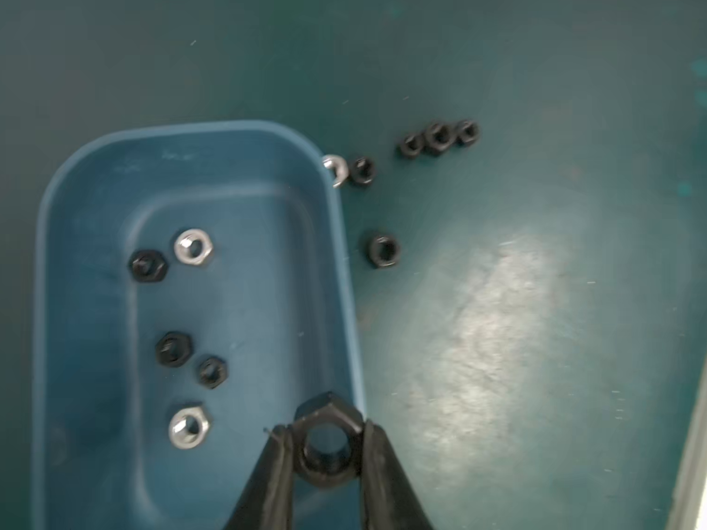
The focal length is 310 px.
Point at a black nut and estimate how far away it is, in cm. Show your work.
Position in the image: (148, 264)
Endpoints: (129, 266), (167, 266)
Size in the image = 167 - 129 = 38 px
Physical size ~ 2.5 cm
Depth = focal length * physical size / size in the image = 310 * 2.5 / 38 = 20.4 cm
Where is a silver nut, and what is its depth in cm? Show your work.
Position in the image: (189, 425)
Endpoints: (168, 434), (210, 421)
Size in the image = sqrt((210 - 168)**2 + (434 - 421)**2) = 44 px
Physical size ~ 2.9 cm
Depth = focal length * physical size / size in the image = 310 * 2.9 / 44 = 20.4 cm
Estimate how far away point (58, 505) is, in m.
0.155
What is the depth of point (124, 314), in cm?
21.7
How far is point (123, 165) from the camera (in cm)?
19.6
